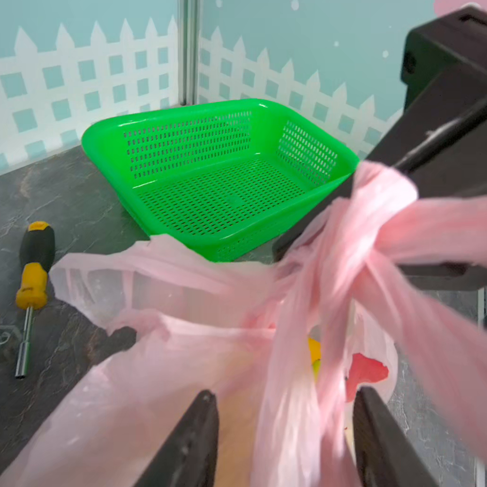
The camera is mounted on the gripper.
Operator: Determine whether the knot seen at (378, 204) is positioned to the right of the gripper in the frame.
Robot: yes
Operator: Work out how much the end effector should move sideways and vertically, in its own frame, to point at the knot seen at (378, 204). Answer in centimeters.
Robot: It's 2.4 centimeters to the right and 6.0 centimeters up in the gripper's frame.
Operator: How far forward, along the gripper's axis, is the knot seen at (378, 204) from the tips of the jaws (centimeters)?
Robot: Roughly 1.6 centimeters ahead of the tips.
